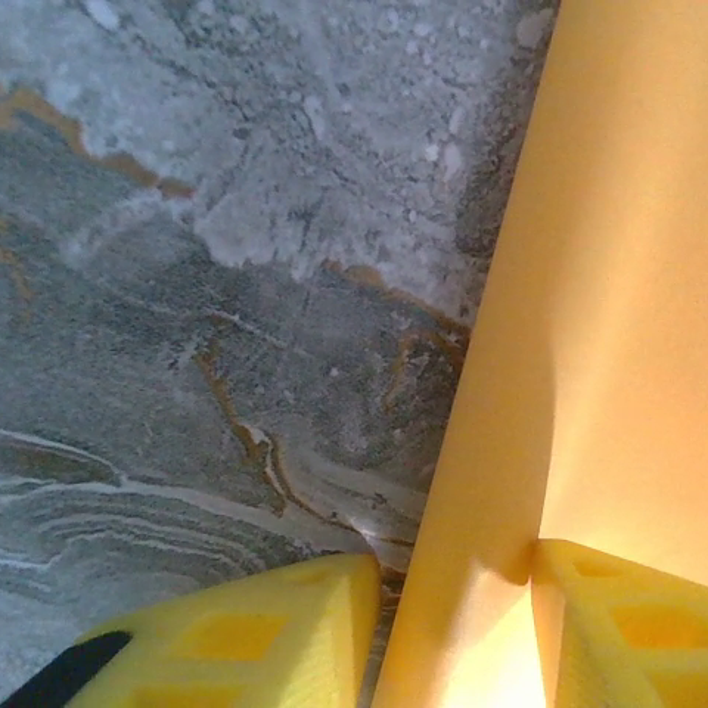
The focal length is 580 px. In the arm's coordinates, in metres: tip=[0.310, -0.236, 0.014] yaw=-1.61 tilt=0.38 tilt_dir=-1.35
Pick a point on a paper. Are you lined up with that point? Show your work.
Paper: at (693, 266)
Going straight down, the gripper lands at: (443, 572)
Error right in the image ≈ 0.040 m
Error up in the image ≈ 0.047 m
Image right, in the arm's axes = (cos(yaw), sin(yaw)) = (cos(-1.61), sin(-1.61)) = (-0.039, -0.999)
Image up, in the arm's axes = (-sin(yaw), cos(yaw)) = (0.999, -0.039)
Move = error right · image right + error up · image up = 0.040 · (-0.039, -0.999) + 0.047 · (0.999, -0.039) = (0.045, -0.042) m
New position = tip + move = (0.310, -0.236) + (0.045, -0.042) = (0.355, -0.278) m
Length of the move = √(0.045² + (-0.042)²) = 0.062 m
Lined up (within 0.02 m)? 0.062 ≥ 0.02, so no
